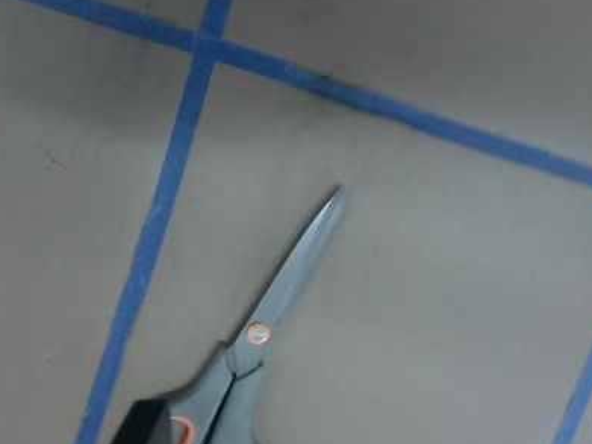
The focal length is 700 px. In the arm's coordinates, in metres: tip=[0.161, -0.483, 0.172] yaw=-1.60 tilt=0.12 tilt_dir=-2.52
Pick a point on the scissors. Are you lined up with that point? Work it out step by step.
Scissors: at (211, 409)
Where the gripper would land: (323, 209)
Offset right in the image ≈ -0.056 m
Offset up in the image ≈ -0.100 m
Image right, in the arm's axes = (cos(yaw), sin(yaw)) = (cos(-1.60), sin(-1.60)) = (-0.029, -1.000)
Image up, in the arm's axes = (-sin(yaw), cos(yaw)) = (1.000, -0.029)
Move = offset right * image right + offset up * image up = -0.056 * (-0.029, -1.000) + (-0.100) * (1.000, -0.029) = (-0.098, 0.059) m
Goal = tip + move = (0.161, -0.483) + (-0.098, 0.059) = (0.063, -0.424) m
Distance to move = sqrt((-0.098)^2 + 0.059^2) = 0.114 m
Lined up (within 0.02 m)? 0.114 >= 0.02, so no
